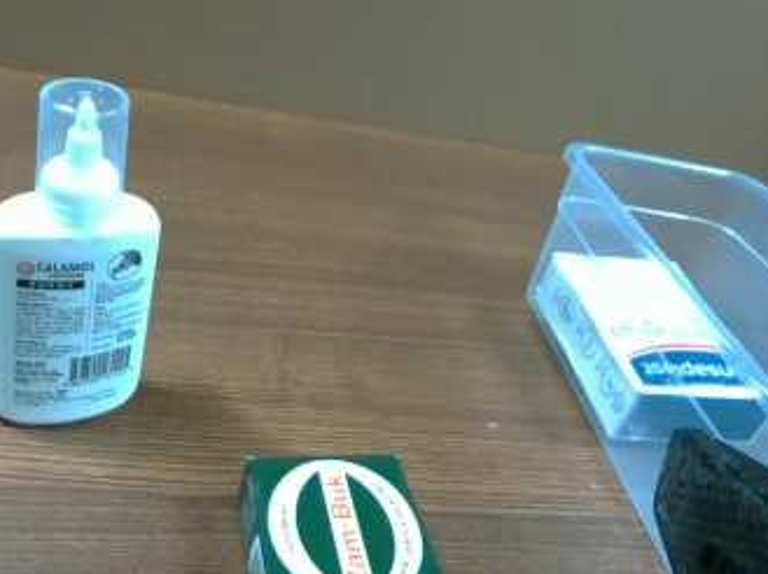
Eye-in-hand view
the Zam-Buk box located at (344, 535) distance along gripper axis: 11 cm
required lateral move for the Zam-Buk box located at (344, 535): Right
